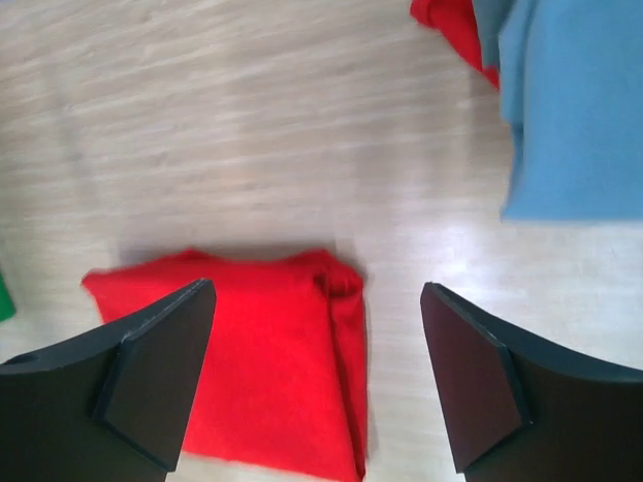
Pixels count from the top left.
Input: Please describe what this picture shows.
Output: Two dark gripper fingers are positioned above a pale wood-grain surface on which a folded red cloth lies, with blue and red fabric at the upper right and a small green object at the left edge.
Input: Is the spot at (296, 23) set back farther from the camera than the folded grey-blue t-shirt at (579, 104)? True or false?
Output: true
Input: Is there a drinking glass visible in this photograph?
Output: No, there is none.
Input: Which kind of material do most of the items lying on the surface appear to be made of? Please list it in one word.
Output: Fabric
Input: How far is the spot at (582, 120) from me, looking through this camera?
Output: 16.1 cm
